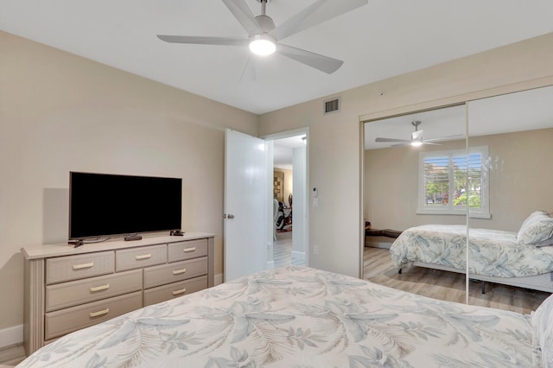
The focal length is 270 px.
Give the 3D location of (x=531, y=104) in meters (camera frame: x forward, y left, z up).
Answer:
(2.34, -2.22, 0.69)

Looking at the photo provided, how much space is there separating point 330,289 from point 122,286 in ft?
6.24

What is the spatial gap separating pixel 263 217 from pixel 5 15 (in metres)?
3.44

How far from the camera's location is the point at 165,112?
10.8ft

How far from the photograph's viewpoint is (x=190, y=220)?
11.6 feet

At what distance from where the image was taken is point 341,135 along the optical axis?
3488 millimetres

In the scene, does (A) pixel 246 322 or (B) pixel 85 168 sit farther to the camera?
(B) pixel 85 168

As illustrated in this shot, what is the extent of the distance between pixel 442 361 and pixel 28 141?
3.26 meters

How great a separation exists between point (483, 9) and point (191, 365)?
275cm

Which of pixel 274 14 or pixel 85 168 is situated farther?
pixel 85 168

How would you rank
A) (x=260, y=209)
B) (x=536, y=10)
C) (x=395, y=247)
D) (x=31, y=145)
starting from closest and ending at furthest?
(x=536, y=10) < (x=31, y=145) < (x=395, y=247) < (x=260, y=209)

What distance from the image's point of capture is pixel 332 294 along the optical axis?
1.61 meters

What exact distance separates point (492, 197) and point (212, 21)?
290cm

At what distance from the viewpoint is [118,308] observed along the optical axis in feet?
7.88

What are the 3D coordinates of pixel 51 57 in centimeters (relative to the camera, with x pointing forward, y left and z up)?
(248, 208, 117)

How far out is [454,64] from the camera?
265cm

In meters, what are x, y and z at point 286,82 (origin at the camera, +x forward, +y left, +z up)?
(3.21, -0.12, 1.21)

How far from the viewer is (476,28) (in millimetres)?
2145

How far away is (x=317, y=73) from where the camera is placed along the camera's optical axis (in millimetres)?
2963

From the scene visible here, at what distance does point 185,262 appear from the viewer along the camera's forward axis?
290cm

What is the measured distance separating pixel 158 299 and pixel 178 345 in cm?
189

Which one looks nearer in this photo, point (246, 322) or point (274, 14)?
point (246, 322)

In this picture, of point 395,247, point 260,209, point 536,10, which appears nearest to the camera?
point 536,10
